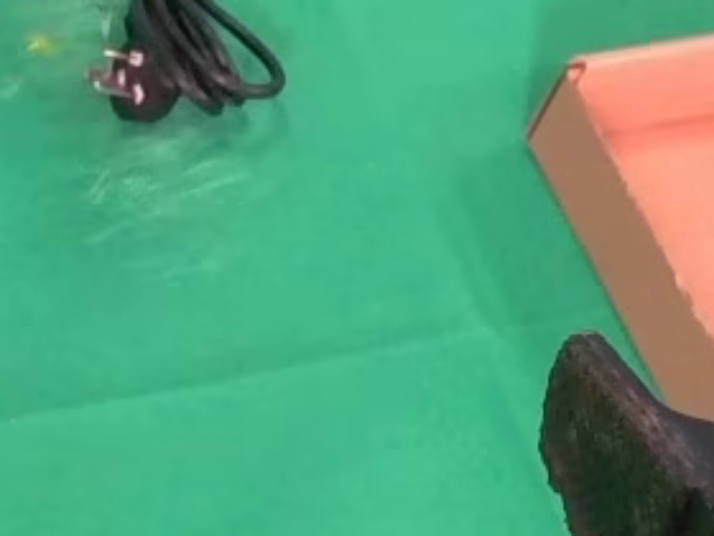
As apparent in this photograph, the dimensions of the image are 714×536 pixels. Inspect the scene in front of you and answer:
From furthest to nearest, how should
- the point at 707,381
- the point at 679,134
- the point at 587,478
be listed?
the point at 679,134
the point at 707,381
the point at 587,478

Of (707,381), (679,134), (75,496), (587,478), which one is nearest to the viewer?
(587,478)

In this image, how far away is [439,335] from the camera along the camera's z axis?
18.18 inches

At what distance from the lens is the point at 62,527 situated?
14.60 inches

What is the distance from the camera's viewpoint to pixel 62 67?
486 mm

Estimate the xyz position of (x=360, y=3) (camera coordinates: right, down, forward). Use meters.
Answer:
(0.000, -0.128, 0.556)

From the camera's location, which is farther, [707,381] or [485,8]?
[485,8]

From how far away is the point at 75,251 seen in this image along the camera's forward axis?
0.434 meters

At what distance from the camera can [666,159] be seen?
0.539 meters

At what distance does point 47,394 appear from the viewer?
0.397 metres

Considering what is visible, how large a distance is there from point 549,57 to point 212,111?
177 millimetres

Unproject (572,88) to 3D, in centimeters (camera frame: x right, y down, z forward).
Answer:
(8.5, -7.4, 49.1)

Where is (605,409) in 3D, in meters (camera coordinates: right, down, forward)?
(0.028, 0.017, 0.138)

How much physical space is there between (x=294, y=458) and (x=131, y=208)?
0.125 meters

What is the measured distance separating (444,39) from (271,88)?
0.106m

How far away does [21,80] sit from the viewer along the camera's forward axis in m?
0.476

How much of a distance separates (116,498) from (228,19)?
23.5 cm

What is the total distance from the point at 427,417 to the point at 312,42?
7.64 inches

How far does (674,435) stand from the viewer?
0.128 meters

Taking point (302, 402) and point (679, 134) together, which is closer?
point (302, 402)

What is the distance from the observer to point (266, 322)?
0.441m

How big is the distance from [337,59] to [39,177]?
15.7 centimetres

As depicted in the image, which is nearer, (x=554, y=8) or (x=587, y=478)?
(x=587, y=478)
